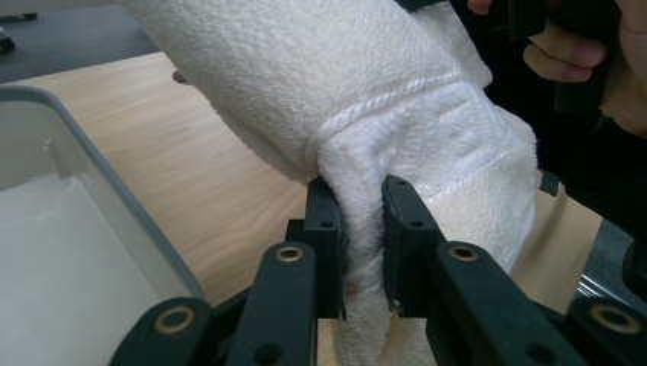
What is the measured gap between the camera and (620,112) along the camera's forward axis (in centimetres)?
19.9

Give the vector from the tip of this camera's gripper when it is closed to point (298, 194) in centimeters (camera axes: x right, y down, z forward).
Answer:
(-3.5, 0.6, 22.8)

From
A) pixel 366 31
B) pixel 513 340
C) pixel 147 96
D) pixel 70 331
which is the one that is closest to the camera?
pixel 513 340

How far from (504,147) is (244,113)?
0.334ft

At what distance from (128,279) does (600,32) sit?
13.43 inches

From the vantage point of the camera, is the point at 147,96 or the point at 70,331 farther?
the point at 147,96

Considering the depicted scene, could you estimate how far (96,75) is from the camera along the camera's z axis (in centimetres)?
43.1

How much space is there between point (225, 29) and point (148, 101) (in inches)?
14.32

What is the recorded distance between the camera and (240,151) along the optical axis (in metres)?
0.371

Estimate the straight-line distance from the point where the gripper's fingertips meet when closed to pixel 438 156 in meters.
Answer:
0.033

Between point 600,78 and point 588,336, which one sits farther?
point 600,78

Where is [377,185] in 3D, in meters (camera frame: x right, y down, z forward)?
(0.016, 0.001, 0.094)

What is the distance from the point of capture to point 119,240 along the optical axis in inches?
10.50

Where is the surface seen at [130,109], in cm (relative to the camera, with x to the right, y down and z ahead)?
(-22.9, -8.8, 39.3)

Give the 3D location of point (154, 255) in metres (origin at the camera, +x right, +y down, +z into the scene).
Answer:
(-0.100, 0.044, 0.197)

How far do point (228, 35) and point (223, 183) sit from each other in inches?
9.77

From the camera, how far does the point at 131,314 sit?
0.232 m

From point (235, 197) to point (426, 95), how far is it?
0.812 feet

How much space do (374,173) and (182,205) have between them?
25.9 centimetres

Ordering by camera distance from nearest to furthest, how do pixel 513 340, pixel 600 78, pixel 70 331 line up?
pixel 513 340, pixel 600 78, pixel 70 331

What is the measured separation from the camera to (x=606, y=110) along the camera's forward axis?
0.203 metres

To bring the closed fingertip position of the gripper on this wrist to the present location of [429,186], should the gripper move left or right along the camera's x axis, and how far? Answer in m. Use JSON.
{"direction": "right", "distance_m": 0.025}

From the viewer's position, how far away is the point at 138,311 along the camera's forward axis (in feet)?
0.765

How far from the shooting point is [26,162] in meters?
0.282

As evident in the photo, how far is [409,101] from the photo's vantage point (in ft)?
0.345

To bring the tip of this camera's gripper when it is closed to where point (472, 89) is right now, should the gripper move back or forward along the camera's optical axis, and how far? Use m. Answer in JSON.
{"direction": "forward", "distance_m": 0.018}
